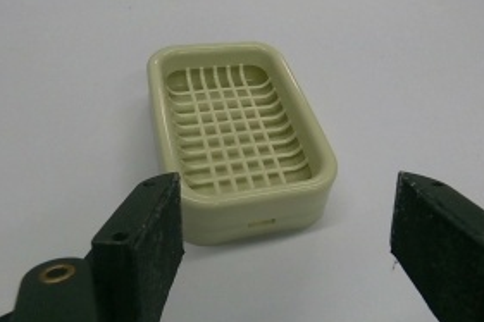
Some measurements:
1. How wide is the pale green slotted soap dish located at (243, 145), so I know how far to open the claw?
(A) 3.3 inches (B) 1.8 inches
A
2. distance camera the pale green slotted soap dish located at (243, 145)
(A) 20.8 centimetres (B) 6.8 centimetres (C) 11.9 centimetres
A
